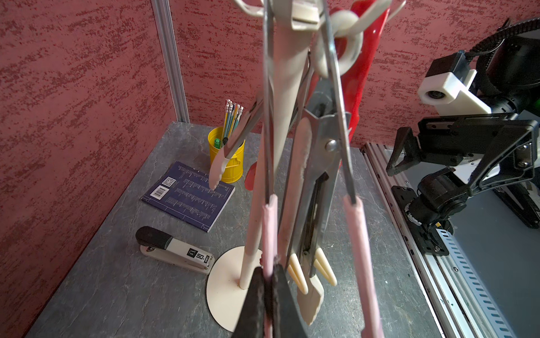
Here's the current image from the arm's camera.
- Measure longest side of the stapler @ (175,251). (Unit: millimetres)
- Probably 147 mm.
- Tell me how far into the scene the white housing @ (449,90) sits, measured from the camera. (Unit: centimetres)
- Somewhere near 22.3 cm.
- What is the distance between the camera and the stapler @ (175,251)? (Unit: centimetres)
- About 35.2 cm from the camera.
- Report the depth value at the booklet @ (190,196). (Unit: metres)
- It's roughly 0.477 m from the lens.
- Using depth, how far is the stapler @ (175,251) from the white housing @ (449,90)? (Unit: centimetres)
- About 46.8 cm apart.
